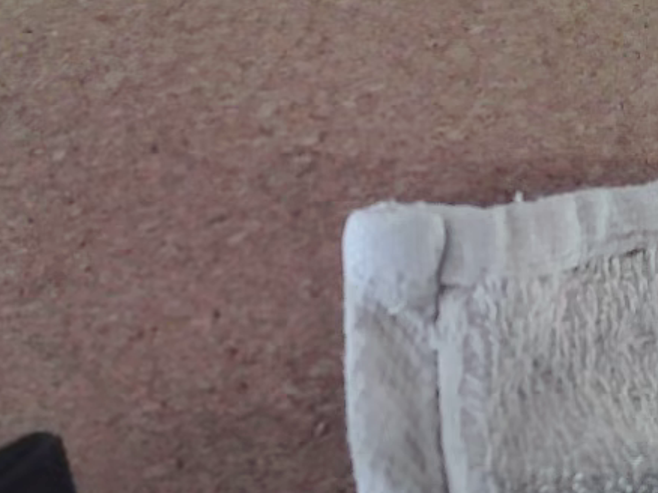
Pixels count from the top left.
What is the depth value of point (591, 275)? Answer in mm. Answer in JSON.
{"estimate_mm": 115}
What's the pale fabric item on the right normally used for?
Drying or wiping things
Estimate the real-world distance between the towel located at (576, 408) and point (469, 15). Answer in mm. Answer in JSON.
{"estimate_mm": 61}
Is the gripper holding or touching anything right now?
No, the only bit of gripper that seems to be in view, a dark tip at the bottom left, isn't touching anything visible.
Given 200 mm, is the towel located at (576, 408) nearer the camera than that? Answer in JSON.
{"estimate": true}
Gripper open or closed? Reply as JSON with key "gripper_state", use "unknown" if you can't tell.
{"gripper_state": "unknown"}
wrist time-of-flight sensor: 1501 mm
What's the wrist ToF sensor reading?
1501 mm
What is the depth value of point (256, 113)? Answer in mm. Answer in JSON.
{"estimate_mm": 119}
